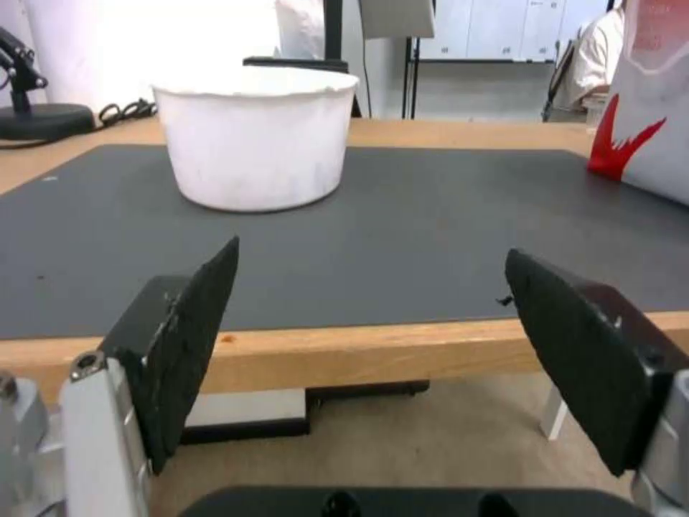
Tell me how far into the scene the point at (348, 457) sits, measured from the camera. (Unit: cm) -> 108.8cm.
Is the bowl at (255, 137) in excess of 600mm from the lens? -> No.
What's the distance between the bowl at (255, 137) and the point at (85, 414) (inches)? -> 11.0in.
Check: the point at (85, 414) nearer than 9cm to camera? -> Yes.
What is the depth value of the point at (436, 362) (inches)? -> 9.5in.
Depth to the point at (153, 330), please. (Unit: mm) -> 83mm.
